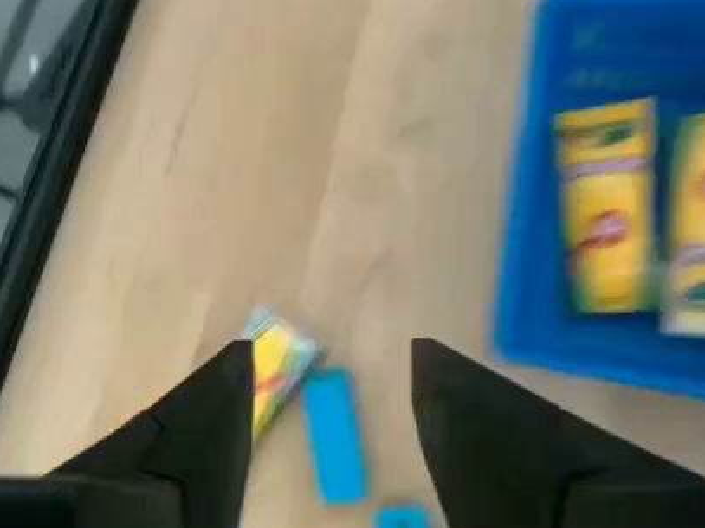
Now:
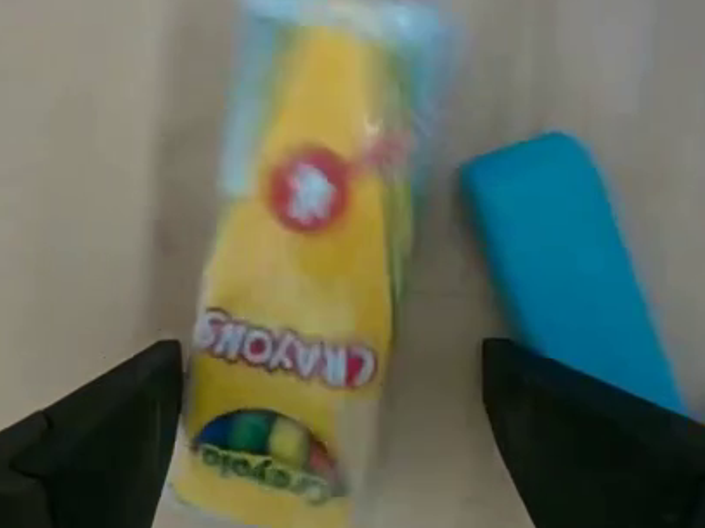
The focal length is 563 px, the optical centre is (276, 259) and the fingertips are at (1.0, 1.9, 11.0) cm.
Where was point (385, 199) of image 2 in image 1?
[267, 398]
